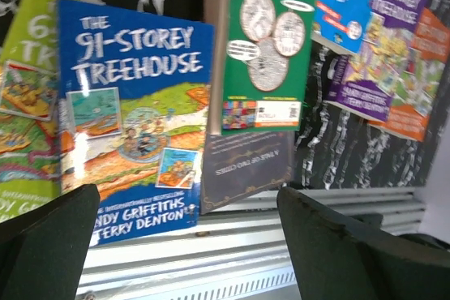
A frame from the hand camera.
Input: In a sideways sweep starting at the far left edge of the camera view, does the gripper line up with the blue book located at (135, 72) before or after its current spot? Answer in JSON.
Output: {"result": "before"}
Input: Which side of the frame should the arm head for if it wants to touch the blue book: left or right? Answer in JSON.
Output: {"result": "left"}
